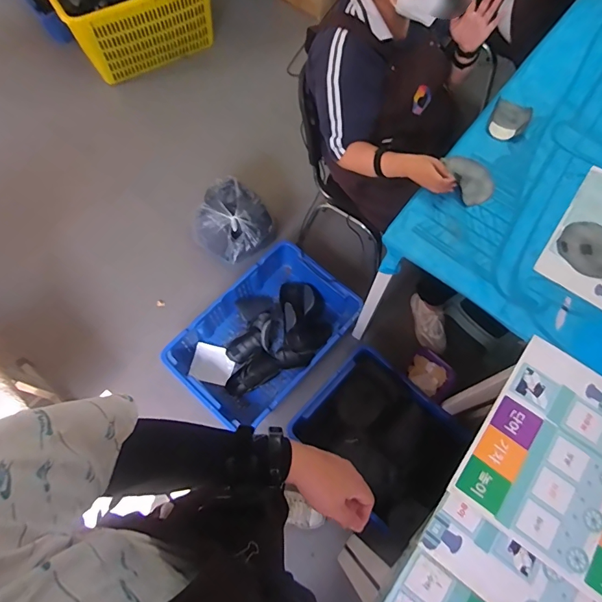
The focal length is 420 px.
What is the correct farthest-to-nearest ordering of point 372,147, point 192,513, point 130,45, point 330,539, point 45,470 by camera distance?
point 130,45
point 330,539
point 372,147
point 192,513
point 45,470

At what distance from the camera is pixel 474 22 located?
107.5cm

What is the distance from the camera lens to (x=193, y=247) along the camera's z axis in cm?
181.6

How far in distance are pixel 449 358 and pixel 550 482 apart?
898mm

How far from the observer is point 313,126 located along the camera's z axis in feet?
4.32

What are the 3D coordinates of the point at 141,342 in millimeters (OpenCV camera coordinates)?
(-691, 181, 1812)

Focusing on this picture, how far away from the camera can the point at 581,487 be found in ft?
2.71

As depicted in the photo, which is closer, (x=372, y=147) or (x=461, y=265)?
(x=461, y=265)

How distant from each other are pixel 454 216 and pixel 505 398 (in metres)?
0.46

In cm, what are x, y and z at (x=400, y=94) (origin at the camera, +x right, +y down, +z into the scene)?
(27.5, -57.0, 115.7)

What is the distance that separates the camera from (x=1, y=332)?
173.8 centimetres

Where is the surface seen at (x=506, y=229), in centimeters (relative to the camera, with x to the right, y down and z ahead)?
(52.0, -18.1, 105.8)

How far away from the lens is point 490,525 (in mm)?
800

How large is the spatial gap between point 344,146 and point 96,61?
76.88 inches

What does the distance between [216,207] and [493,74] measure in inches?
56.27

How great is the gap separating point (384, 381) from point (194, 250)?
0.96 meters

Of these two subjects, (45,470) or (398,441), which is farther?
(398,441)

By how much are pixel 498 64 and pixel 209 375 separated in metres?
1.89

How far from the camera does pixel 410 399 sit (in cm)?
147.2

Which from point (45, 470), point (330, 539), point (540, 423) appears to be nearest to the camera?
point (45, 470)

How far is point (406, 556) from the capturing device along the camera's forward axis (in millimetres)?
794

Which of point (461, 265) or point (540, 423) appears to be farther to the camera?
point (461, 265)

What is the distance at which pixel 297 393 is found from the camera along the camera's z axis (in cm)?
173.3
